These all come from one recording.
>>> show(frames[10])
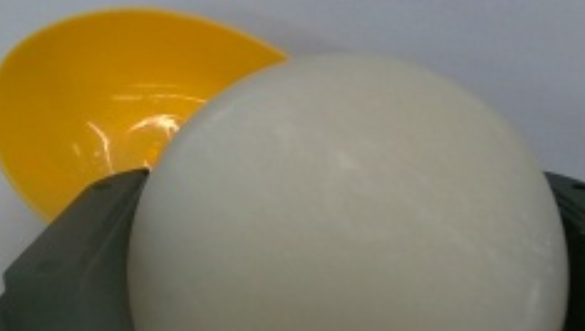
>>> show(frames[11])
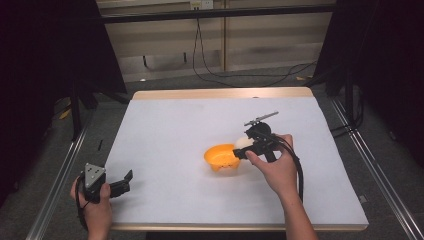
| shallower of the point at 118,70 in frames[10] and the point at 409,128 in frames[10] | point at 409,128 in frames[10] |
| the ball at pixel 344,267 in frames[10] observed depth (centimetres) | 6.4 |
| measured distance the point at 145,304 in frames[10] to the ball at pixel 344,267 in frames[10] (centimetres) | 2.8 |
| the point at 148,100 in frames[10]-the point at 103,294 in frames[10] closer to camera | point at 103,294 in frames[10] |
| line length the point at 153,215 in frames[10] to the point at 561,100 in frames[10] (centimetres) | 17.7 |
